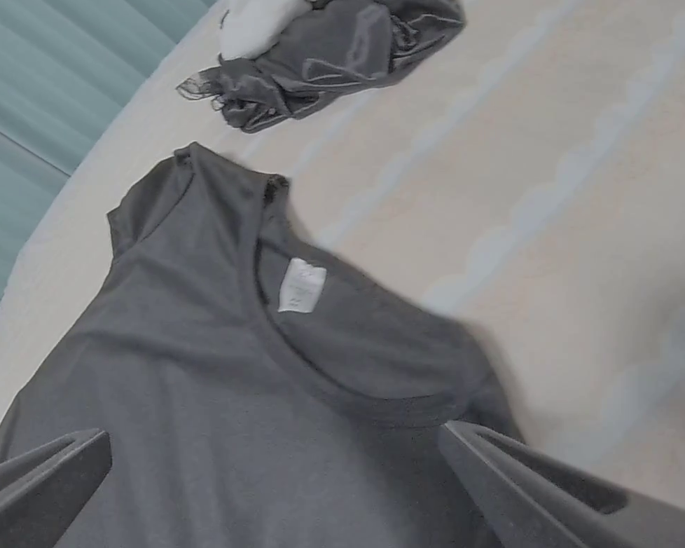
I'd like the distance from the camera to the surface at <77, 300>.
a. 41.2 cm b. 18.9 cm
a. 41.2 cm
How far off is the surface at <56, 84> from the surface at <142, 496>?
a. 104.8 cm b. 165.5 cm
b. 165.5 cm
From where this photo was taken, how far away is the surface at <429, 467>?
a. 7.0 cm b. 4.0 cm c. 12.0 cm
c. 12.0 cm
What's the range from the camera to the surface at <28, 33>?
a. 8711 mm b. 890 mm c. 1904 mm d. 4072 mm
b. 890 mm
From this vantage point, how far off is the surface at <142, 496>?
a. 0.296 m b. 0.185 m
b. 0.185 m
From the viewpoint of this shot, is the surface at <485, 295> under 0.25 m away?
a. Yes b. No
a. Yes
